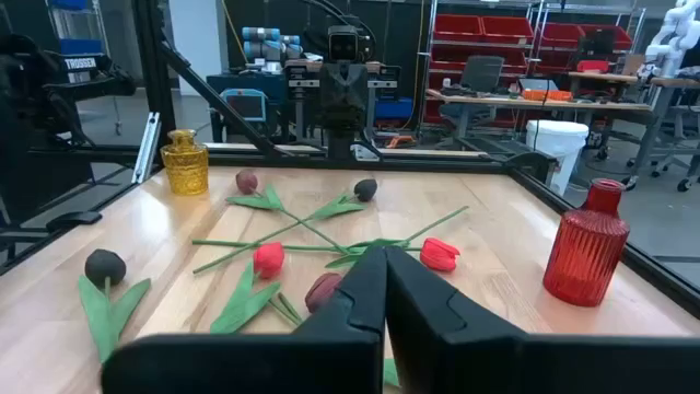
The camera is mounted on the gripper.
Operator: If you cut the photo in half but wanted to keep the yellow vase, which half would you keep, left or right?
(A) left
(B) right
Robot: A
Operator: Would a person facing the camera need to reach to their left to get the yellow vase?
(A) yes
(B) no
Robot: B
